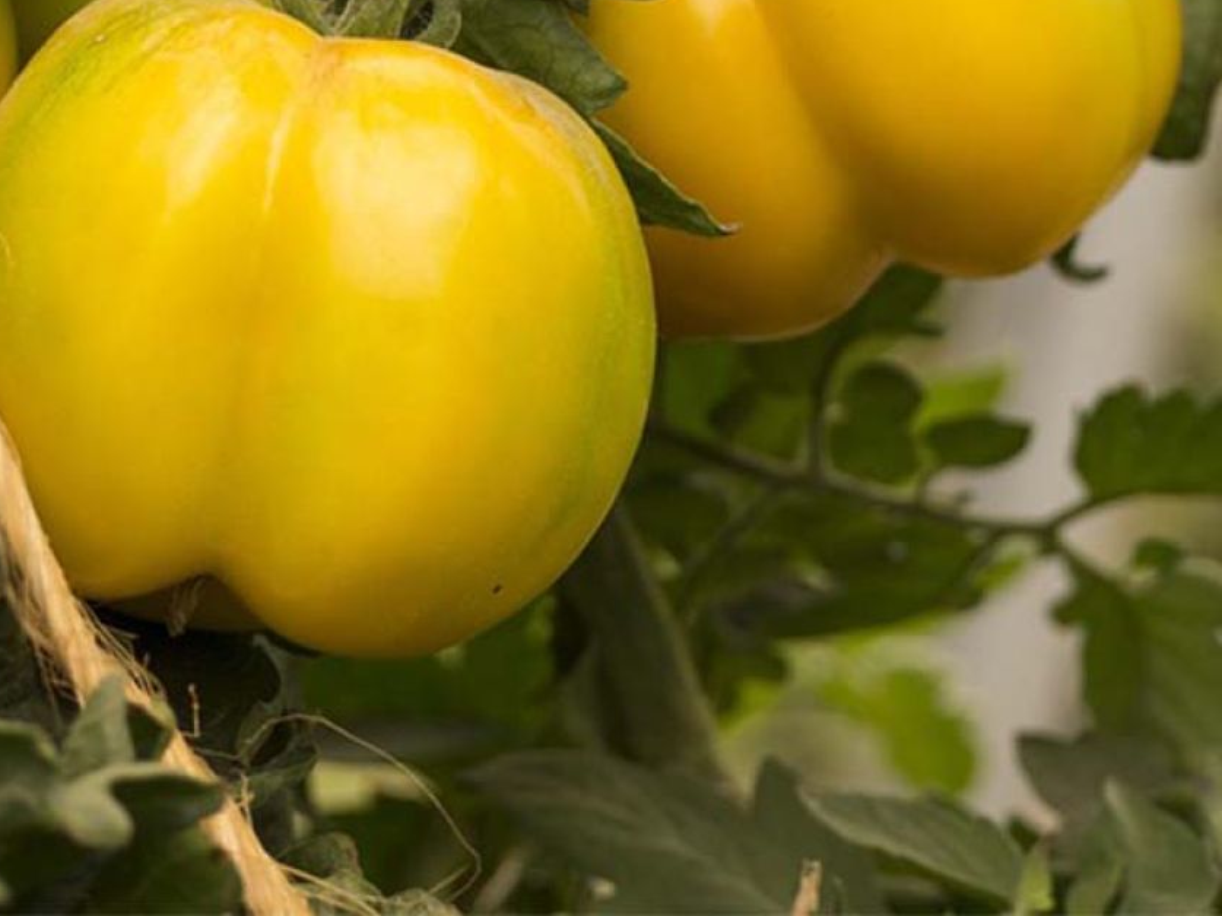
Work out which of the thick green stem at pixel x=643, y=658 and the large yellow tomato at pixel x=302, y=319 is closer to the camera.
the large yellow tomato
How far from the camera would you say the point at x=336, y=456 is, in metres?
0.459 m
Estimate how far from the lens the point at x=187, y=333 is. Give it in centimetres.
45.7 cm
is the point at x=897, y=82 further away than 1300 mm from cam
no
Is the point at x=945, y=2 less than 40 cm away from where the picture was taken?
no
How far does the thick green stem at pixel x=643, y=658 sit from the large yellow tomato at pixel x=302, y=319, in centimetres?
19.3 cm
